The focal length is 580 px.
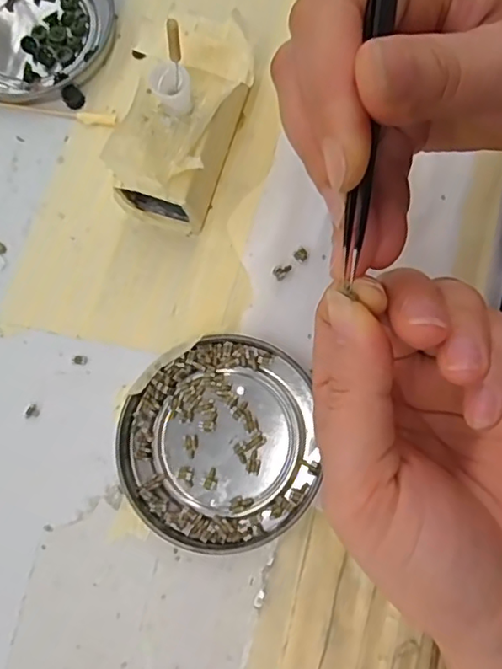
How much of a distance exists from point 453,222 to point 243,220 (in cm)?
9.0

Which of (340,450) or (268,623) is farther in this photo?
(268,623)

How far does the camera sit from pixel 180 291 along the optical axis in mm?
250

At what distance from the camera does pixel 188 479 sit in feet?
0.777

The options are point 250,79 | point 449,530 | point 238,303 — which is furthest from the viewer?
point 238,303

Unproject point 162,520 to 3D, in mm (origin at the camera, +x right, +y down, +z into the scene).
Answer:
(-32, 69, 232)

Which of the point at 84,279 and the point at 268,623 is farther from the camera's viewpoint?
the point at 84,279

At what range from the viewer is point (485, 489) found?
0.567 feet

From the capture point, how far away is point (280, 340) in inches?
9.39

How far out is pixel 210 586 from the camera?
233mm

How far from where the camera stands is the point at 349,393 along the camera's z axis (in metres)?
0.156

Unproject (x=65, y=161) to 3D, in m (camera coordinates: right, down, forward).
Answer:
(-0.081, -0.078, 0.264)

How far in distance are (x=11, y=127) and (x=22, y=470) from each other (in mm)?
149

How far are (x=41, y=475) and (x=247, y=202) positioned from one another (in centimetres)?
13.8

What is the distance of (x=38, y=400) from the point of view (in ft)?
0.822

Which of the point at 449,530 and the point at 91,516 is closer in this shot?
the point at 449,530

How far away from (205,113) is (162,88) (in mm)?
21

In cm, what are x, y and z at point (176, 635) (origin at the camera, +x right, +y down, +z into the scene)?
(-2.6, 11.2, 23.2)

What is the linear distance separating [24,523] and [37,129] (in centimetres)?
16.7

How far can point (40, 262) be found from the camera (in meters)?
0.259

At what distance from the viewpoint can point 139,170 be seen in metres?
0.217

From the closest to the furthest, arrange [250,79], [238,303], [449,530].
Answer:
[449,530]
[250,79]
[238,303]
